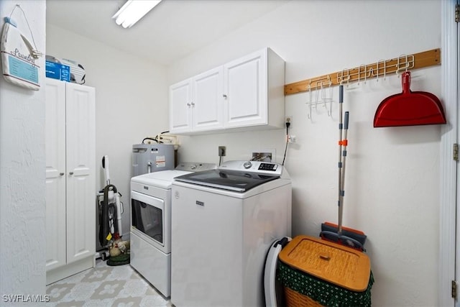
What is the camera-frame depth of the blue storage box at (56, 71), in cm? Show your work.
Edges: (45, 68), (70, 73)
Physical span across the view ≈ 26.1 cm
Span in the image = √((70 - 45)² + (73 - 68)²) = 25 px
Focal length ≈ 180 px
Depth = focal length · physical span / span in the image = 180 · 26.1 / 25 = 187.9 cm
